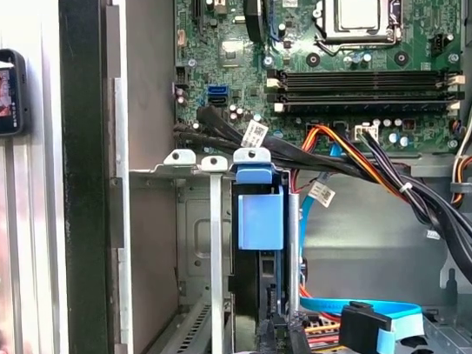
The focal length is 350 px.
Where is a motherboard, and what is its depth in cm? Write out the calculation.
Location: (353, 61)
Edge pixels: (176, 70), (461, 70)
Size in pixels = 461 − 176 = 285 px
Real size ≈ 24.0 cm
Distance = focal length × real size ÷ size in pixels = 350 × 24.0 ÷ 285 = 29.5 cm
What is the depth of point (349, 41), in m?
0.292
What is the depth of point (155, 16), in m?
0.260
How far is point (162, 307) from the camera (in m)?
0.259
